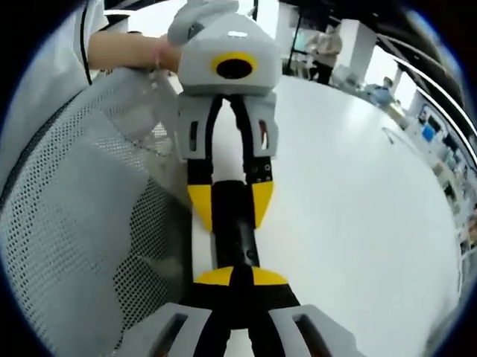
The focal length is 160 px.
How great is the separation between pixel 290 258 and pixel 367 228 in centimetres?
12.8

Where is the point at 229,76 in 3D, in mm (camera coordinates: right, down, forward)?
(-6, -78, 85)

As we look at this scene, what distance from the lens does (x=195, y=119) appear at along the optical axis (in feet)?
0.396

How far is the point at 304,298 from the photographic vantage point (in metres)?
0.118

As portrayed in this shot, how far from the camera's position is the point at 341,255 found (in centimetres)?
14.2

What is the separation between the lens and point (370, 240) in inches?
5.95

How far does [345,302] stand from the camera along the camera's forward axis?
109 mm

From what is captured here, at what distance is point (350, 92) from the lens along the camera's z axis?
163.9 centimetres

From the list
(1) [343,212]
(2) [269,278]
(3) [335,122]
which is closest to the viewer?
(2) [269,278]

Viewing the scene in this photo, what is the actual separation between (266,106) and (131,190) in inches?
6.87

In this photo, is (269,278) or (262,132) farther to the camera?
(262,132)

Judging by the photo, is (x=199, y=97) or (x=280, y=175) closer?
(x=199, y=97)

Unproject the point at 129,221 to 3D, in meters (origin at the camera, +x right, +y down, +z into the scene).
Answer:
(-0.124, 0.033, 0.144)

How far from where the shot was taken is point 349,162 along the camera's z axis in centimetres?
23.5

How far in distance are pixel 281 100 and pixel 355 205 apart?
0.328 meters

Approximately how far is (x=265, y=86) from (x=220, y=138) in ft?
0.494

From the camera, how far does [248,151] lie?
138 mm
